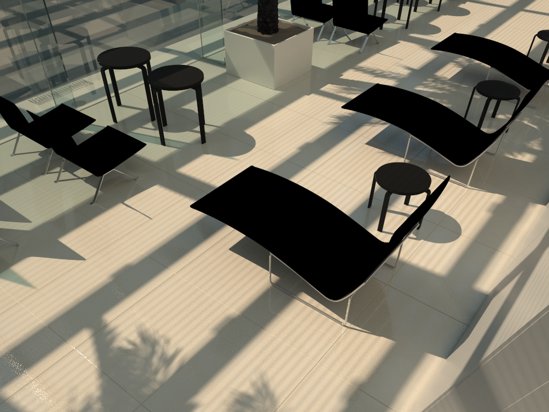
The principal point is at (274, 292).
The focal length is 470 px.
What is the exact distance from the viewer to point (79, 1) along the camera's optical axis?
236 inches

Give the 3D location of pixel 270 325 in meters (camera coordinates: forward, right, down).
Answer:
(4.03, -0.03, 0.28)

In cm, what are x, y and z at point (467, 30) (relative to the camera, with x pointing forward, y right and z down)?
(919, 380, -516)

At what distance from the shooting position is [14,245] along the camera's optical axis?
4707 mm

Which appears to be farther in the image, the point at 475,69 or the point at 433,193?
the point at 475,69

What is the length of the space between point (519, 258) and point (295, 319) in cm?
203

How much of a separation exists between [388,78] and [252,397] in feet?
20.4

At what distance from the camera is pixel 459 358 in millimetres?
3244

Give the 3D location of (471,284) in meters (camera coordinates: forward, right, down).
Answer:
(4.40, 1.86, -0.08)

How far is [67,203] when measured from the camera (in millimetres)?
5200

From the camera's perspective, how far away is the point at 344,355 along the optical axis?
3.83 meters

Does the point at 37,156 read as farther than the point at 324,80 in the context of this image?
No

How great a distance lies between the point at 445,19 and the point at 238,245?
8123 millimetres

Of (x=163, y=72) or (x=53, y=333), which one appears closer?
(x=53, y=333)

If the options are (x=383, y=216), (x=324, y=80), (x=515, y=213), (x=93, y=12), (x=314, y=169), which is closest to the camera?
(x=383, y=216)

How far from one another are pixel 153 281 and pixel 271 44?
4393 millimetres

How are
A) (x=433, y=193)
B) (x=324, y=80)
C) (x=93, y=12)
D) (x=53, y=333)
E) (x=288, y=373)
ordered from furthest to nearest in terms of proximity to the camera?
(x=324, y=80) → (x=93, y=12) → (x=53, y=333) → (x=288, y=373) → (x=433, y=193)

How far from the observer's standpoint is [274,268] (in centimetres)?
452

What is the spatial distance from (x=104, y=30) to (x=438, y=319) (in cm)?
588

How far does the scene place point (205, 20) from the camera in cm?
756

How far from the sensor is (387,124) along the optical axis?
21.4 ft

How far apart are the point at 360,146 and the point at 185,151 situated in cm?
226

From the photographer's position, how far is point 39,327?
3991 mm
